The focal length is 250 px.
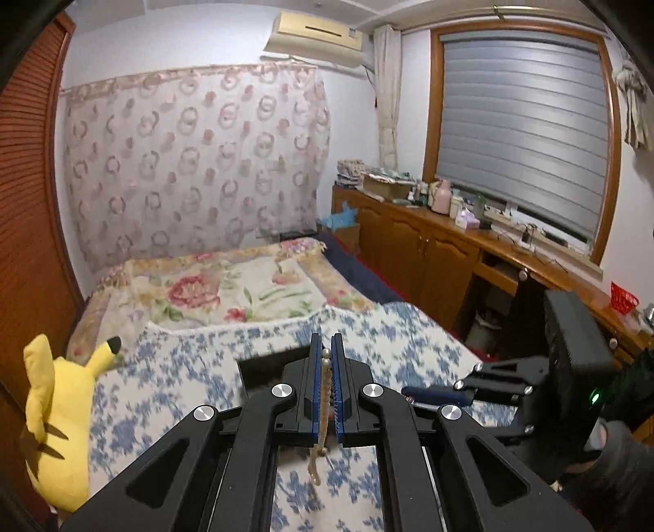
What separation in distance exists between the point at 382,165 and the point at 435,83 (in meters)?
0.917

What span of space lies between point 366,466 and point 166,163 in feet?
6.819

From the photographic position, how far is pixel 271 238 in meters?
2.224

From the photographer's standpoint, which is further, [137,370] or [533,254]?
[533,254]

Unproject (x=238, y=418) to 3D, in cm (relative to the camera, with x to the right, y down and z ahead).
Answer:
(-3.0, 4.7, 7.1)

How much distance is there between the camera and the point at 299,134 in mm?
1881

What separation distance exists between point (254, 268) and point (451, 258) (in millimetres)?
1120

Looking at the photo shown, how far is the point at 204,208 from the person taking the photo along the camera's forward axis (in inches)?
71.04

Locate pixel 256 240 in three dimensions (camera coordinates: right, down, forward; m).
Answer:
(-0.625, -0.343, 2.166)

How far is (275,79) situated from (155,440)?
2.274 meters

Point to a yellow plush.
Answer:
[57, 413]

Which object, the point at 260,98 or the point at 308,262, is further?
the point at 260,98

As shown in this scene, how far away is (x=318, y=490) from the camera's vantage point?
21.5cm

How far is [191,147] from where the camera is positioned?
1524 millimetres

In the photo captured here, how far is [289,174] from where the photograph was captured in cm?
202.1

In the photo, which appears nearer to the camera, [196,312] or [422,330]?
[422,330]

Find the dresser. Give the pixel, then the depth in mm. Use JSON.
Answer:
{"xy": [442, 245], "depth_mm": 1411}

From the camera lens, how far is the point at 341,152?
2183 millimetres

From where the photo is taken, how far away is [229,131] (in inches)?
63.62
